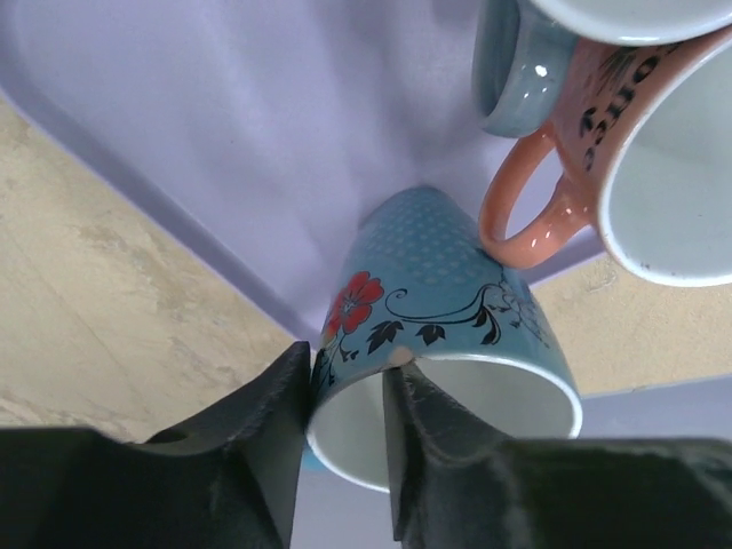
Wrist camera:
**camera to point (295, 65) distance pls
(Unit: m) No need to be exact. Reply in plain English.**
Point (295, 65) sits 0.16 m from the camera.

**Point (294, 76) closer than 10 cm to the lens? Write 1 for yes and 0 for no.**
0

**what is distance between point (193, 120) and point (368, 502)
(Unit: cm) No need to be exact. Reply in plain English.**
The real-world distance between point (193, 120) and point (368, 502) is approximately 30 cm.

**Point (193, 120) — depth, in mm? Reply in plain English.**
From the viewpoint of this photo, point (193, 120) is 177 mm away.

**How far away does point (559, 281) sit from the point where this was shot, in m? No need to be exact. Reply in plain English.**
Seen from the camera, point (559, 281) lies at a depth of 0.24 m.

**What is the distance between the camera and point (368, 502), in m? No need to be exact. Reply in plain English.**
In this image, the depth of point (368, 502) is roughly 0.35 m.

